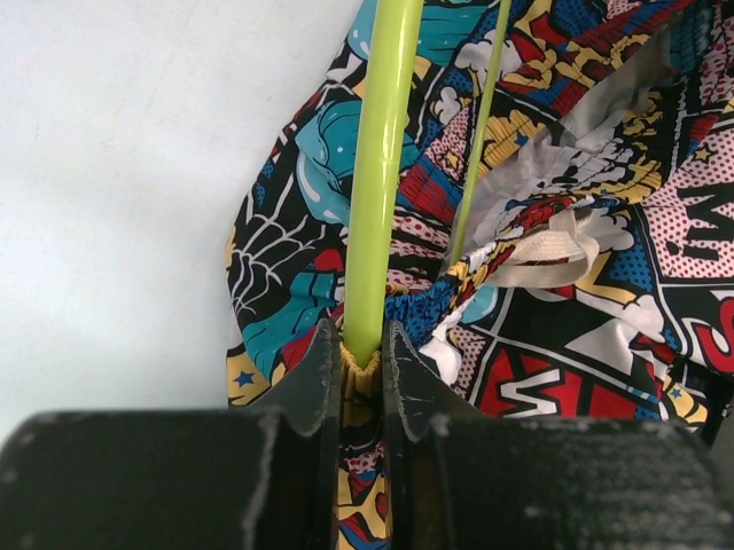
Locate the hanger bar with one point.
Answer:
[379, 172]

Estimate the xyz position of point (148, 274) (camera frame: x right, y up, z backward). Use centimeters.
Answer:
(-14.1, 0.3, -28.2)

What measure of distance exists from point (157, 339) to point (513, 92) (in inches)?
10.40

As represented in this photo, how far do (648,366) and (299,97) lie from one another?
0.834 feet

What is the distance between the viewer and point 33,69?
11.23 inches

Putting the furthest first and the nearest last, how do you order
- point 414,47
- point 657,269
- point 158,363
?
point 158,363
point 657,269
point 414,47

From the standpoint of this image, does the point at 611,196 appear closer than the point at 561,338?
Yes

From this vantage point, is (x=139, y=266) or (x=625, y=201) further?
(x=139, y=266)

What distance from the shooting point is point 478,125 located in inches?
10.42

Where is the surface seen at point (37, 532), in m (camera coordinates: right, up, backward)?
(-0.022, -0.017, -0.029)

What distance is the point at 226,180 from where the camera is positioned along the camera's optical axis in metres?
0.284

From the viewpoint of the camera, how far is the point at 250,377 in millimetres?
257

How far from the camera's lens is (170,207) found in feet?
0.930

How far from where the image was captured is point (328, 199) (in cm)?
25.8

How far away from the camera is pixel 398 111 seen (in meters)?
0.116

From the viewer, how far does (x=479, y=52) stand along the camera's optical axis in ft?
0.866

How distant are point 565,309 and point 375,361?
6.68 inches

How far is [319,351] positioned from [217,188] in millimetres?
205

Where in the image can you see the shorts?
(596,264)
